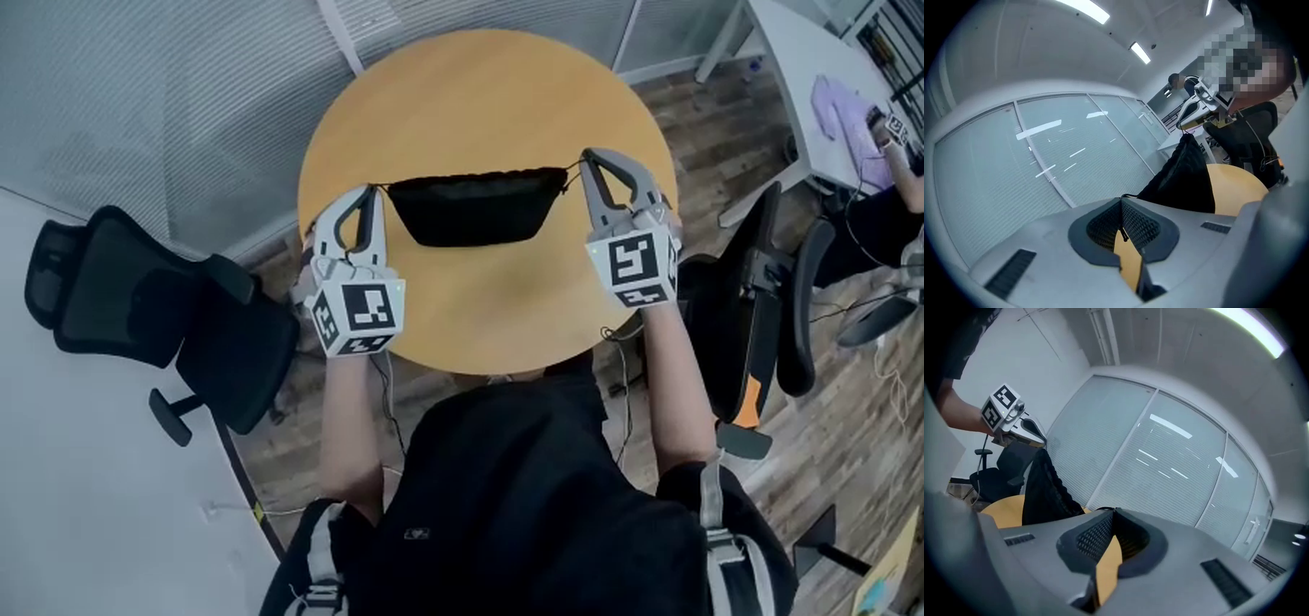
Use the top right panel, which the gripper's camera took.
Question: What's the range from the camera to the spot at pixel (1084, 89)?
A. 1405 millimetres
B. 444 millimetres
C. 2499 millimetres
D. 790 millimetres
Answer: A.

Question: What's the distance from my viewpoint to the spot at pixel (1160, 157)?
A. 3146 millimetres
B. 1816 millimetres
Answer: B.

Question: Measured from the camera, is the spot at pixel (1056, 148) farther than the spot at pixel (1078, 97)?
A. No
B. Yes
Answer: A.

Question: The spot at pixel (1048, 189) — depth?
A. 546 millimetres
B. 326 millimetres
Answer: A.

Question: Which one is farther, camera-wise: the spot at pixel (1068, 203) or the spot at pixel (1127, 204)?
A. the spot at pixel (1068, 203)
B. the spot at pixel (1127, 204)
Answer: A.

Question: What is the distance between the spot at pixel (1056, 148) and the spot at pixel (1160, 157), measured point to point?
A. 1814 millimetres
B. 3404 millimetres
Answer: A.

